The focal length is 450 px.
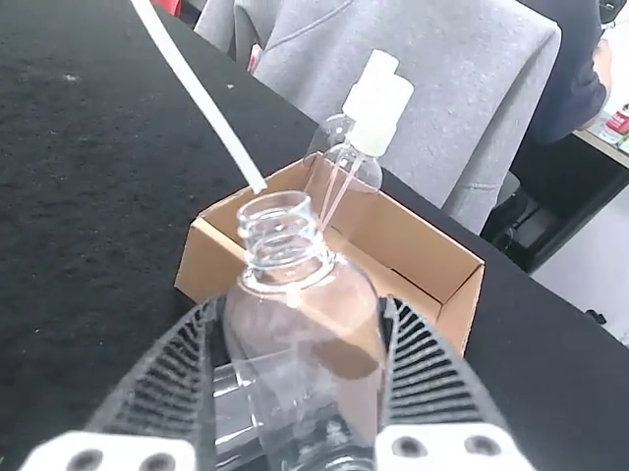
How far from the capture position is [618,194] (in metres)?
0.890

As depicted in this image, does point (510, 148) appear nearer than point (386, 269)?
No

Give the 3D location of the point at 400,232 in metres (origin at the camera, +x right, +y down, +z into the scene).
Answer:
(0.064, 0.000, 0.313)

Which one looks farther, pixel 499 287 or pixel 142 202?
pixel 499 287

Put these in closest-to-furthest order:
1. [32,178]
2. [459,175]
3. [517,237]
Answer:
[32,178] < [459,175] < [517,237]

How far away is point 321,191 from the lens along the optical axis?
0.254 m

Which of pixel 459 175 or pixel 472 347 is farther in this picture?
pixel 459 175

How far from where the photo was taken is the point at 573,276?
3.268 ft

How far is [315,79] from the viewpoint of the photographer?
1.688 ft

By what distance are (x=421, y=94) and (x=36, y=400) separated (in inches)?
17.10

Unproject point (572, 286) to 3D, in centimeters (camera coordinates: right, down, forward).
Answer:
(59.1, 12.2, 100.3)

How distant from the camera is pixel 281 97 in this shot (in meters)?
0.491

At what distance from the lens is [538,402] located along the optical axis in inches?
11.80

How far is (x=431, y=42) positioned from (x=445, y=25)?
0.021 metres

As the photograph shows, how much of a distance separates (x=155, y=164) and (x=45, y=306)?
0.142m

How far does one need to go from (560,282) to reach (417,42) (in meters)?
0.772

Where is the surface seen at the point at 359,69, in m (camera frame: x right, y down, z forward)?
(0.056, -0.183, 0.500)

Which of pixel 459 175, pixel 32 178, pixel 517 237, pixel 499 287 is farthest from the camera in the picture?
pixel 517 237

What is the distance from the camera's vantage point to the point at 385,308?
120 mm

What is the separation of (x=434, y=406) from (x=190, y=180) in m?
0.281

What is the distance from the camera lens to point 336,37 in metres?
0.501

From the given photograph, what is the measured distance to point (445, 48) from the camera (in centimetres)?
47.5

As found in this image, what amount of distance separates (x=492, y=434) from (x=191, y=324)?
7.3 cm
